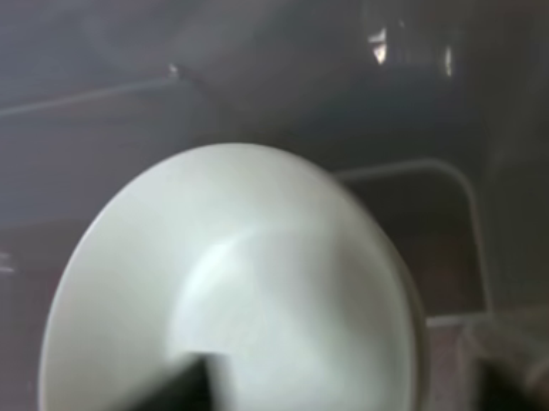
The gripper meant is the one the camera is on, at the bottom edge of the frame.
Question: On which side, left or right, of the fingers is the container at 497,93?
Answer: Right

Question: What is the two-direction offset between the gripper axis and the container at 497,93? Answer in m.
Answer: Right 0.071 m, then up 0.039 m

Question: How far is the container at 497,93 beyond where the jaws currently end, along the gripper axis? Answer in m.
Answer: About 0.146 m

